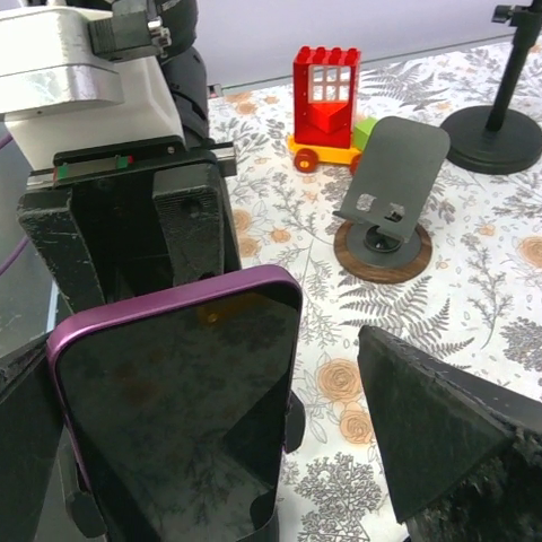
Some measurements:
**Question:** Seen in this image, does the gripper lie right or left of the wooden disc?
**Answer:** Left.

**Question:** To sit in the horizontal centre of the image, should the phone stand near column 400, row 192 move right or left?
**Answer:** Left.

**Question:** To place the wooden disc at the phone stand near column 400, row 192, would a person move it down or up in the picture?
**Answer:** Up.

